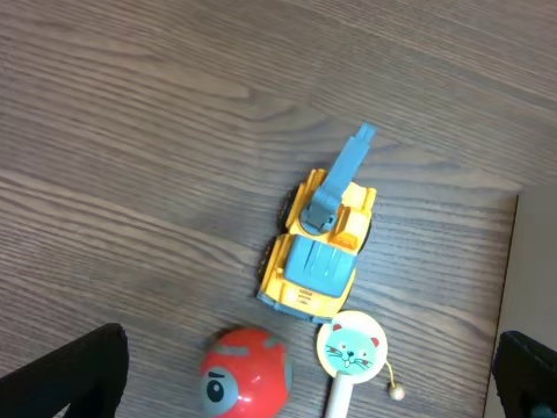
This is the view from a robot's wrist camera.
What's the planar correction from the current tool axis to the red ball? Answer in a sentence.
That's 39 mm to the left and 107 mm down.
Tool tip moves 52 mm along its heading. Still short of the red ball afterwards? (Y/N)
Y
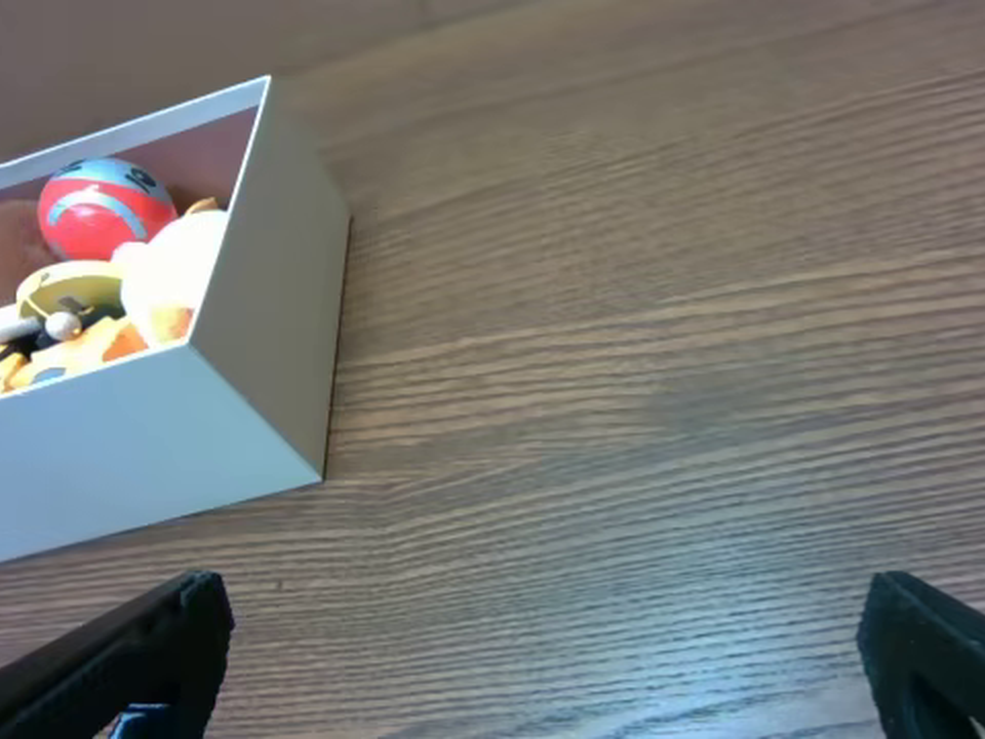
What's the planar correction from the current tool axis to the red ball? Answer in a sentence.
That's 205 mm to the left and 10 mm up.
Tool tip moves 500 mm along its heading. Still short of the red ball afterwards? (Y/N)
N
